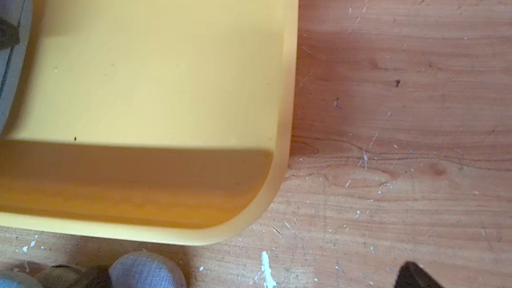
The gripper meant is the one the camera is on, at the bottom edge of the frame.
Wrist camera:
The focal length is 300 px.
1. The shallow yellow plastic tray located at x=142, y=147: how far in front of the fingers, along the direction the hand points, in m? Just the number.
0.156
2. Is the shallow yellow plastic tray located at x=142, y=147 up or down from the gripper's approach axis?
down
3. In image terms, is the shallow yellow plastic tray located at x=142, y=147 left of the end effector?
yes
